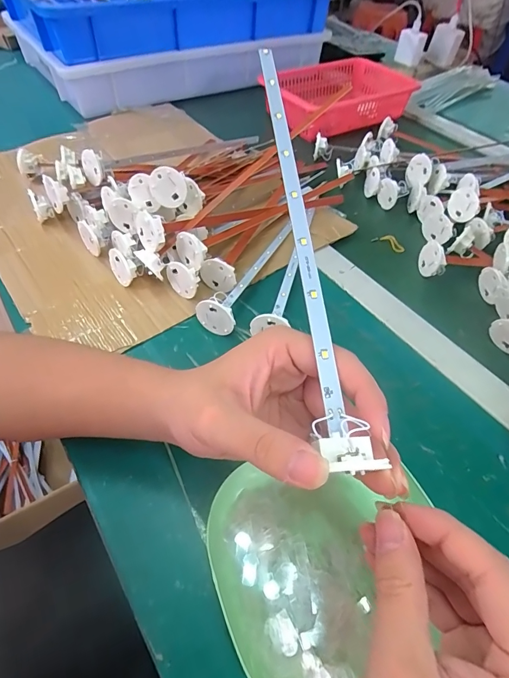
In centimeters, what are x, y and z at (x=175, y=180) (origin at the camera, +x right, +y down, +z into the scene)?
(-7.7, -15.3, 37.2)

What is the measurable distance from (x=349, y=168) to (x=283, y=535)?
47.0cm

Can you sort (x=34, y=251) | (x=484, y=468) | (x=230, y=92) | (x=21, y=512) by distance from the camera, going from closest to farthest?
(x=484, y=468)
(x=34, y=251)
(x=21, y=512)
(x=230, y=92)

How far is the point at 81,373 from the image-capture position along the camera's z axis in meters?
0.249

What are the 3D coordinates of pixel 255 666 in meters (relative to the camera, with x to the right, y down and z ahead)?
(0.000, 0.181, 0.212)

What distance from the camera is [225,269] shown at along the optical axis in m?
0.377

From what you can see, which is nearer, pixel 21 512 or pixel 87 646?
pixel 87 646

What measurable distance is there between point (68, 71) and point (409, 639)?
2.414ft

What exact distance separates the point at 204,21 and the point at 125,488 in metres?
0.731

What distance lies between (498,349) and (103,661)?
50.5 centimetres

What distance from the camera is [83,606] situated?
428 mm

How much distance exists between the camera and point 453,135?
2.243ft

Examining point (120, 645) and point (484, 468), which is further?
point (120, 645)

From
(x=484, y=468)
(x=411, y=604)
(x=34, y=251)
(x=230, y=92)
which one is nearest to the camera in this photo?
(x=411, y=604)

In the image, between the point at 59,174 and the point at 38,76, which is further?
the point at 38,76

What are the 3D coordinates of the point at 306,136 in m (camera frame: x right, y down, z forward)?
(0.085, -0.330, 0.627)

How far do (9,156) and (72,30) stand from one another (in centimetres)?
23.1

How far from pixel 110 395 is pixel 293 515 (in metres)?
0.148

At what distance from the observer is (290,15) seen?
708 millimetres

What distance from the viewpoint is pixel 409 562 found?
0.519ft

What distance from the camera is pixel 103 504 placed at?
0.276 m

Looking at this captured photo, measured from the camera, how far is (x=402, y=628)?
0.144m

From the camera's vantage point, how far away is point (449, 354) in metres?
0.357
